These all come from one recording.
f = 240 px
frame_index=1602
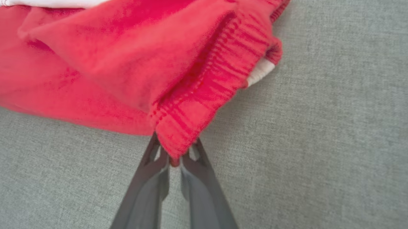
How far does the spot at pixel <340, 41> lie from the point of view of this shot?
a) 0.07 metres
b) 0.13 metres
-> b
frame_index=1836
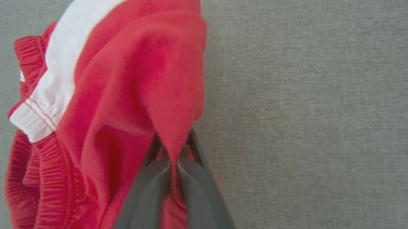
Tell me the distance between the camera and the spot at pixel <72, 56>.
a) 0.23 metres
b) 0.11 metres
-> b
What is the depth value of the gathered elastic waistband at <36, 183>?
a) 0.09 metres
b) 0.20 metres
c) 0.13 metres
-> c
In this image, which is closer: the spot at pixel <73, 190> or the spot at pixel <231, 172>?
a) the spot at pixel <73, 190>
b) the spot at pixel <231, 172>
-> a
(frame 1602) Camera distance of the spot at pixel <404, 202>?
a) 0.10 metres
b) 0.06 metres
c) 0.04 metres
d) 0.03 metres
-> a
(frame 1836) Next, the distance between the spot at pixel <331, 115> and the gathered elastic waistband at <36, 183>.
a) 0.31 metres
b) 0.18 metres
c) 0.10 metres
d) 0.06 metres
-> b
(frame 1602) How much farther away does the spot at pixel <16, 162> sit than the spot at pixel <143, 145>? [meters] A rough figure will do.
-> 0.02 metres
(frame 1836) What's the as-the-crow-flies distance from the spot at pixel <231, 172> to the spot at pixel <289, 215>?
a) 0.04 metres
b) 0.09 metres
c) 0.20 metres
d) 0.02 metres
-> a
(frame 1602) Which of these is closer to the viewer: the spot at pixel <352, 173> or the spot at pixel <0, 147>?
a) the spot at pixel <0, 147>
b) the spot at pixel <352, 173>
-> b
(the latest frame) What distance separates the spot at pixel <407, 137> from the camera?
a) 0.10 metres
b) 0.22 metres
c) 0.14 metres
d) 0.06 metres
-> c
